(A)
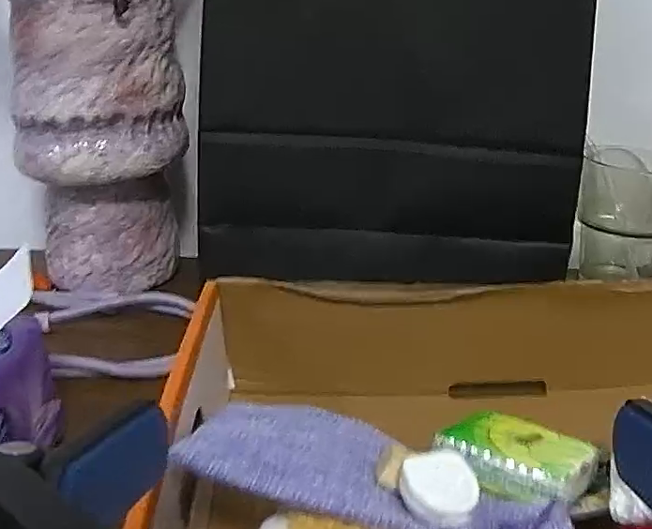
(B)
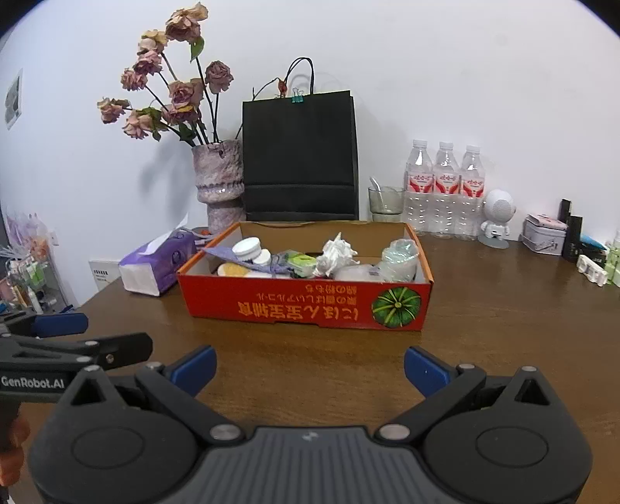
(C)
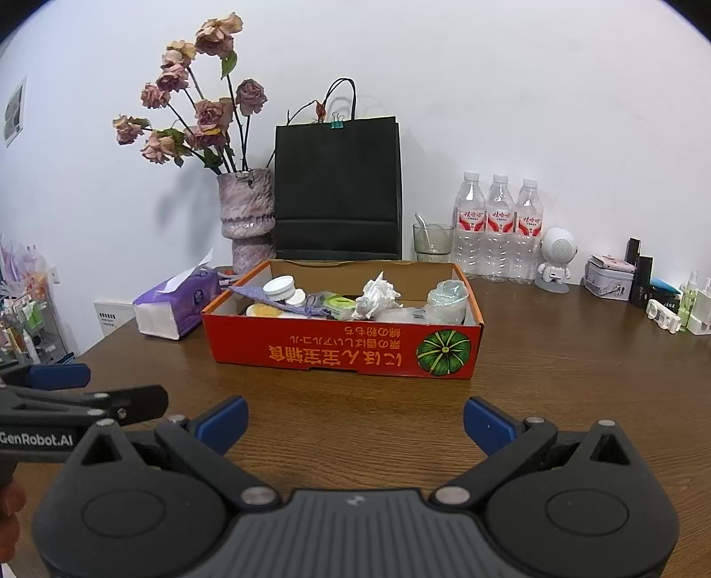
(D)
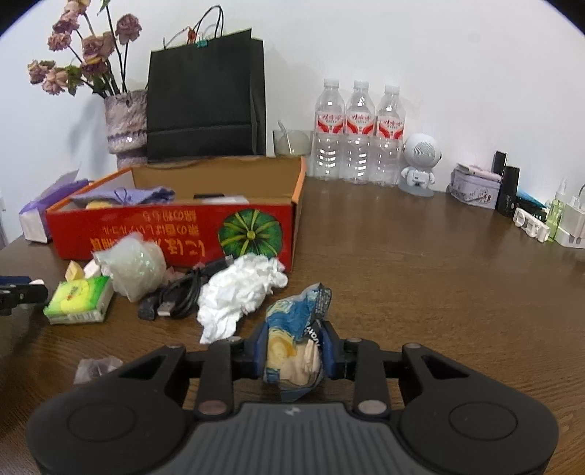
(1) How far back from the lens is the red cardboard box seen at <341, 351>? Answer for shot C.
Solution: Estimated at 37.1 centimeters.
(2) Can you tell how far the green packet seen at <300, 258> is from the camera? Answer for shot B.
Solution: Looks like 47.2 centimeters.
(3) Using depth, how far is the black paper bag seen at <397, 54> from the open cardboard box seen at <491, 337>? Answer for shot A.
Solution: That's roughly 18.7 centimeters.
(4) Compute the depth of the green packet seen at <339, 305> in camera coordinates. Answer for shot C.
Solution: Looks like 46.7 centimeters.
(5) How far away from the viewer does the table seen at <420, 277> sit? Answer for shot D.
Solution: Roughly 26.4 centimeters.
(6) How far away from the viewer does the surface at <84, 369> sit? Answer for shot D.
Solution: It's 14.6 centimeters away.
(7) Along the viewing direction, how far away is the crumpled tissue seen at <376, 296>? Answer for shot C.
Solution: Maybe 40.4 centimeters.
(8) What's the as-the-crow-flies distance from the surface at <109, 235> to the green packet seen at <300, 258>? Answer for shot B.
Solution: They're about 100.5 centimeters apart.
